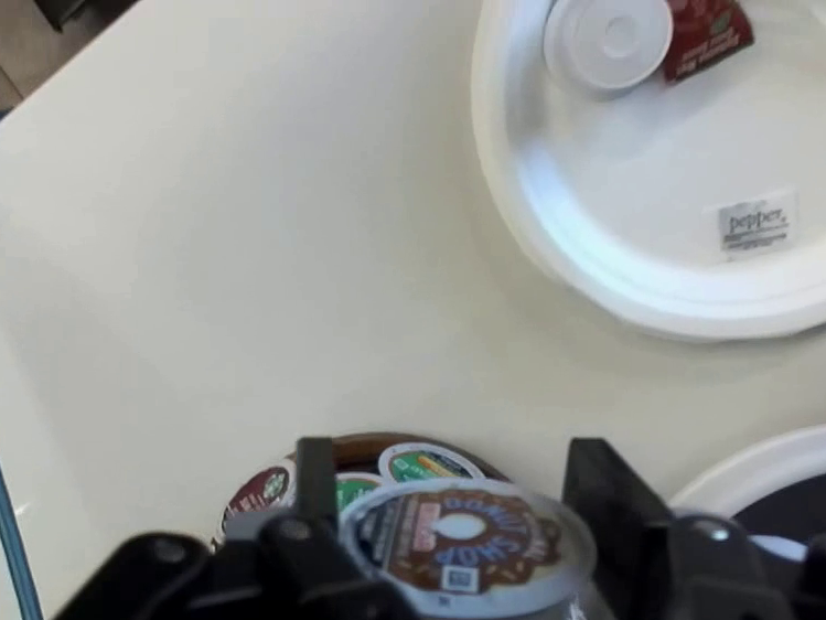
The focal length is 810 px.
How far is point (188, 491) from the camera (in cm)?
43.7
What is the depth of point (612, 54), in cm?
31.2
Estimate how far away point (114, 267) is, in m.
0.409
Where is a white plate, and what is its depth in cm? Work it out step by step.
Position in the image: (650, 175)
Opposite edges: (736, 53), (736, 339)
Size in the image = 339 - 53 = 286 px
Real size: about 12.3 cm
Distance = focal length * real size / size in the image = 810 * 12.3 / 286 = 34.8 cm
